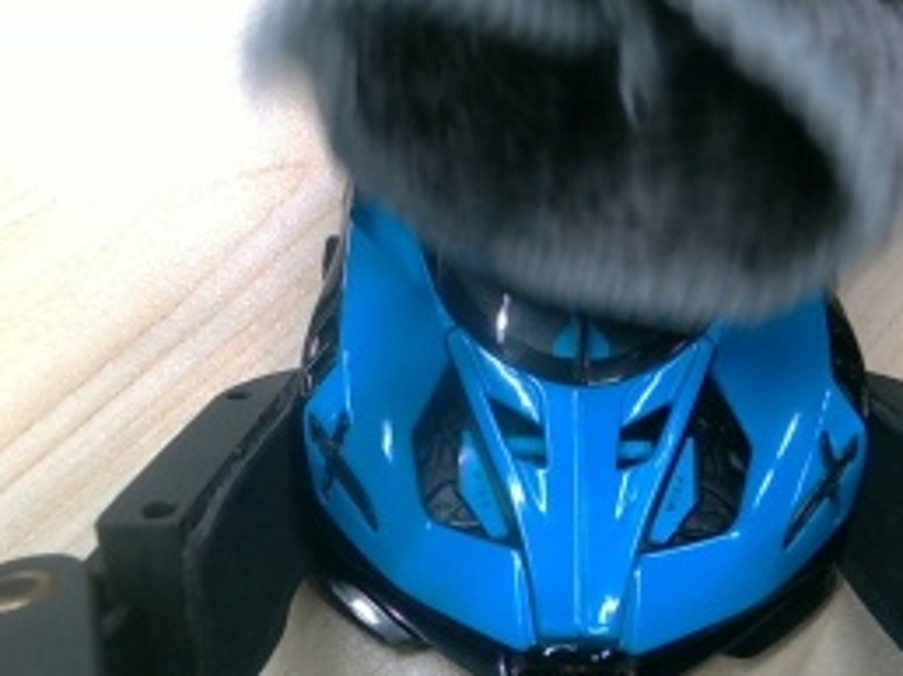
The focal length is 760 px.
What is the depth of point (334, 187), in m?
0.137
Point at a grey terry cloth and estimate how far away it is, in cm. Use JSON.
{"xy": [638, 120], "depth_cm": 6.7}
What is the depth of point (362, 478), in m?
0.080
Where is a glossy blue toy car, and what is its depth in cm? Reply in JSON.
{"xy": [582, 471], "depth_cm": 7.8}
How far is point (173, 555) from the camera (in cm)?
6.2
